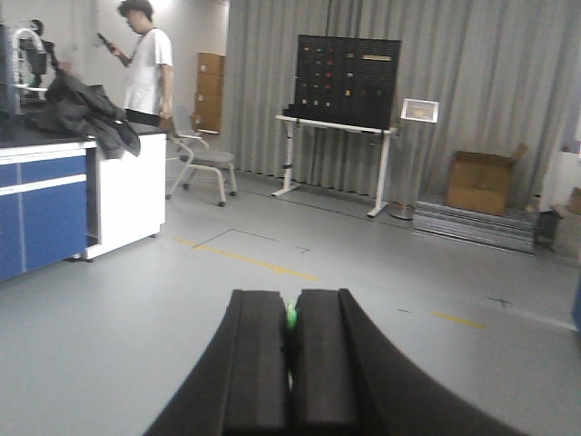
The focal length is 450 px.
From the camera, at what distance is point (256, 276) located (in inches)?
106.25

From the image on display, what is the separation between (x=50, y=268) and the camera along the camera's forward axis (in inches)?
100.48

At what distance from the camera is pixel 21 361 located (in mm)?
1745

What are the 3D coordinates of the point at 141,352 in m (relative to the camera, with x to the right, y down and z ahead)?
(-0.615, 0.615, 1.867)

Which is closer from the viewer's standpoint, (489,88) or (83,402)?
(83,402)

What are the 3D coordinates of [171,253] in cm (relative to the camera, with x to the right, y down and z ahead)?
(-76.9, 32.1, 290.8)

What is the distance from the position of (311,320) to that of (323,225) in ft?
12.285

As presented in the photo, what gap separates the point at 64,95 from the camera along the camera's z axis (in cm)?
242.4

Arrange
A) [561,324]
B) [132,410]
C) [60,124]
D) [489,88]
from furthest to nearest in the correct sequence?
[489,88]
[561,324]
[60,124]
[132,410]

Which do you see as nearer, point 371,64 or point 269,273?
point 269,273

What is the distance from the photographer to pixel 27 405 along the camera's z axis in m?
1.522

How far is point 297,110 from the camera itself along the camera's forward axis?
14.378 ft

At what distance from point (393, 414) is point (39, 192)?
2.548m

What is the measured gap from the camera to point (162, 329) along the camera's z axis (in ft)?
6.717

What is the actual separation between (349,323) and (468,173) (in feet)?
13.726

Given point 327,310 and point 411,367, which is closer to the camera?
point 411,367

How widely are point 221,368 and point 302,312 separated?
1.27 inches

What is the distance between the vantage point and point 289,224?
12.293 feet

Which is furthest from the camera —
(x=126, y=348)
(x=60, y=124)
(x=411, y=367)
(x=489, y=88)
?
(x=489, y=88)

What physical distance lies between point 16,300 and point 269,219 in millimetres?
2050

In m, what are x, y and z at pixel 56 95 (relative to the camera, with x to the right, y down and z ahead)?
(-1.269, -0.591, 2.459)

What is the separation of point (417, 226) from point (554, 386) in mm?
2148

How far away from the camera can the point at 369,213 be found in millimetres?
4256
